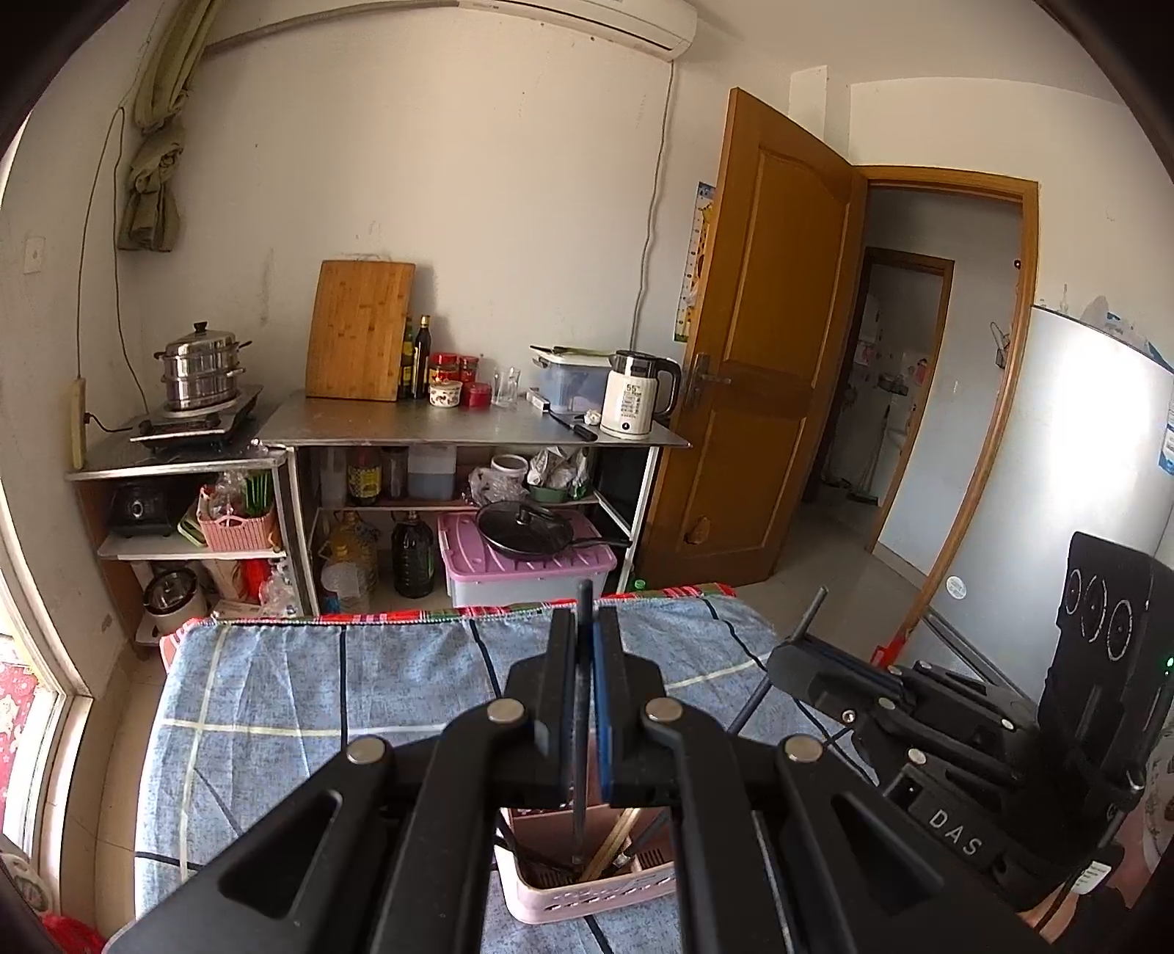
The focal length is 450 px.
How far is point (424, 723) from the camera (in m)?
0.385
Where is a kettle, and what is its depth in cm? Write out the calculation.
Location: (633, 379)
Edges: (634, 438), (648, 354)
Apparent span = sqrt((648 - 634)^2 + (438 - 354)^2) = 85 px
True span: about 24.2 cm
Depth = focal length * true span / apparent span = 450 * 24.2 / 85 = 128.1 cm
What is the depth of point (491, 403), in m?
1.442
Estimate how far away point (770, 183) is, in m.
1.135
